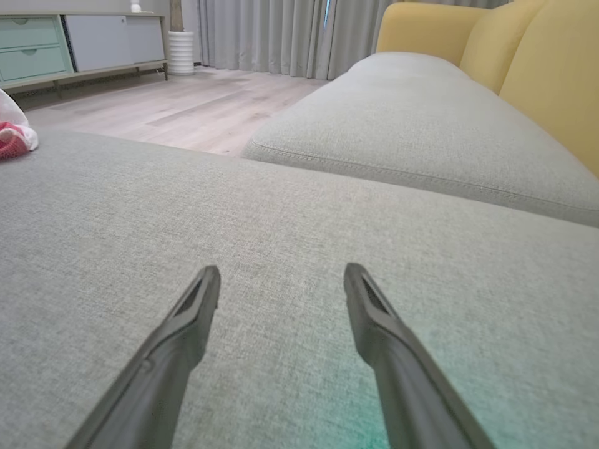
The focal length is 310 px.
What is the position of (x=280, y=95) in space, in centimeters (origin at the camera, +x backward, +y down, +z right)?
(-249.3, -100.6, -15.3)

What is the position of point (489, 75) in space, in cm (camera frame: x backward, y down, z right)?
(-133.6, -60.5, 77.2)

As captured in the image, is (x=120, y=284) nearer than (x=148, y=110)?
Yes

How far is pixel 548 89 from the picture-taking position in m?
0.821

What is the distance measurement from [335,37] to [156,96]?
1.919 metres

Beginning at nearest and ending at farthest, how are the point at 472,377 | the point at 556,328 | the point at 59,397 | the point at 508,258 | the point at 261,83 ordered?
the point at 59,397
the point at 472,377
the point at 556,328
the point at 508,258
the point at 261,83

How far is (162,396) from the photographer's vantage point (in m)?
0.060

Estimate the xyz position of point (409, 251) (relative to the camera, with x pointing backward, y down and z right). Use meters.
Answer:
(-0.178, 0.016, 0.062)

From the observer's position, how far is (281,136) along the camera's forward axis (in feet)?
1.611

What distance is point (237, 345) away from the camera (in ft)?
0.368

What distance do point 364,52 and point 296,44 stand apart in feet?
2.305

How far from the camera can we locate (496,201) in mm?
414

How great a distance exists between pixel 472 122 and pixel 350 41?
10.018 feet

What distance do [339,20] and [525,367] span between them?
3.610 meters

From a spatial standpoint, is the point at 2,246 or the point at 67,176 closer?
the point at 2,246

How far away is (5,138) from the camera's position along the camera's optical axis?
9.55 inches

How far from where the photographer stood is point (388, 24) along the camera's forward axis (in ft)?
7.616

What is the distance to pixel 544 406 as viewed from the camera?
106mm

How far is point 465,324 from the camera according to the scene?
135mm

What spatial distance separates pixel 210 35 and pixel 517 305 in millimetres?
4087

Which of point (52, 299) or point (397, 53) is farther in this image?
point (397, 53)

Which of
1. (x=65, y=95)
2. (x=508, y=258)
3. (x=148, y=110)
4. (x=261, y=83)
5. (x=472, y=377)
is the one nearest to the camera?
(x=472, y=377)

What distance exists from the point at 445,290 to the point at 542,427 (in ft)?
0.213
